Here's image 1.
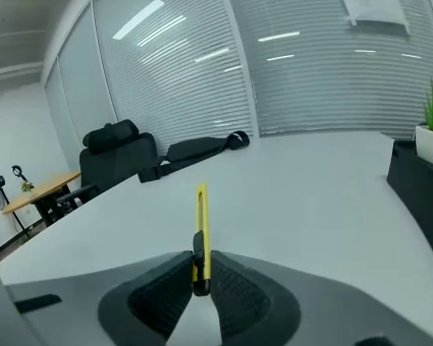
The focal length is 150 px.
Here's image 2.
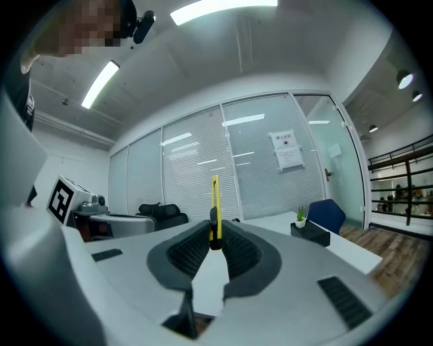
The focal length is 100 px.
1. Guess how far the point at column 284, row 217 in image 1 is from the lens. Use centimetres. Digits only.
21.7
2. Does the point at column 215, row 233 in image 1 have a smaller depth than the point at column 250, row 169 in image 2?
yep
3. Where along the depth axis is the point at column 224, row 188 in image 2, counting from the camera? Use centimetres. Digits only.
118.4
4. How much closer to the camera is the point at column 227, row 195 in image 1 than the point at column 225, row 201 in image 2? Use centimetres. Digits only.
84.6
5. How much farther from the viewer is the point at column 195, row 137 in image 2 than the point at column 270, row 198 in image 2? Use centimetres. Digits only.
35.9
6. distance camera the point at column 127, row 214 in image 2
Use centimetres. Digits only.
157.3
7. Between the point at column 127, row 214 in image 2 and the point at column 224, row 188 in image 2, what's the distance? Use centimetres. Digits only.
199.8
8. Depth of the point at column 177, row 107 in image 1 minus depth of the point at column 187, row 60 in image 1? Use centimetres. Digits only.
14.2
